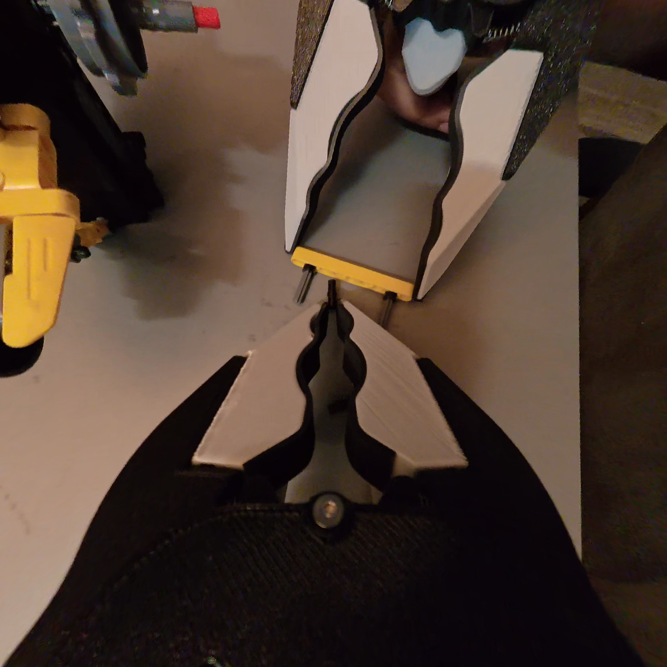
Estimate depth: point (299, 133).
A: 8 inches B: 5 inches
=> B
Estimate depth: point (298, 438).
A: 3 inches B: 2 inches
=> A
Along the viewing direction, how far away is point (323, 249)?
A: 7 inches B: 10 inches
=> A
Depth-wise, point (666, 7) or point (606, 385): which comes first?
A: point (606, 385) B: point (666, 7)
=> A
